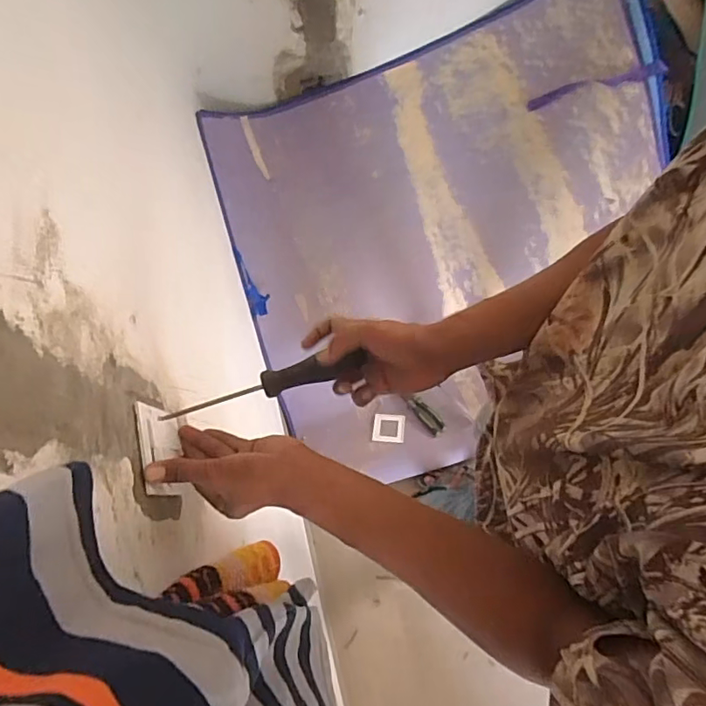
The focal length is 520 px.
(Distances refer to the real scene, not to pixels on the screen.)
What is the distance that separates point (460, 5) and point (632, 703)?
152.1cm

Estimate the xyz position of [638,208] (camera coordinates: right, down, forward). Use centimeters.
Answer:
(19.9, -10.1, 36.0)

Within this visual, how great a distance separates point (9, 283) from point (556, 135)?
1.305 meters

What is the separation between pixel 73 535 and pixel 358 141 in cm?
138.3

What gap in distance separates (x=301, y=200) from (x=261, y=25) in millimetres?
417

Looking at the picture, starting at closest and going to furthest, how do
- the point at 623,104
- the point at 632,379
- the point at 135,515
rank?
1. the point at 632,379
2. the point at 135,515
3. the point at 623,104

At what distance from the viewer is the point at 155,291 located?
1.508 meters

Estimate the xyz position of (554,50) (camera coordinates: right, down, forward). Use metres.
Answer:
(0.496, -0.745, 1.274)

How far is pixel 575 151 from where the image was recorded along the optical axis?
1.297 m

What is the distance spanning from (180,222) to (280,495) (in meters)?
1.252

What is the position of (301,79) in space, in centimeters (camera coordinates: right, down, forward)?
(-13.9, -73.2, 138.7)

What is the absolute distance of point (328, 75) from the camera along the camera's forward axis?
4.602ft

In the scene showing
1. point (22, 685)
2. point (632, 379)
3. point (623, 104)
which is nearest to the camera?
point (22, 685)

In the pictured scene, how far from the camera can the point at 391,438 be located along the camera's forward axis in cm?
143.2

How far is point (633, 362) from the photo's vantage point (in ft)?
1.142

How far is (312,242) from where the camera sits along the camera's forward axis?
1.445 meters

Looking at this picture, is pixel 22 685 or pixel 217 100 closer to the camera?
pixel 22 685

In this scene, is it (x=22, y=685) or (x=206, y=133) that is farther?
(x=206, y=133)

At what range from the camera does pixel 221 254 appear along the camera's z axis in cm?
158.6

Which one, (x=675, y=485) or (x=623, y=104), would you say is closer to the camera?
(x=675, y=485)

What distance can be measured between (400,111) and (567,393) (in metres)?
1.217

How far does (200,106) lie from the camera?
4.445 feet

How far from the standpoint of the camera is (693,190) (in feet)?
1.065
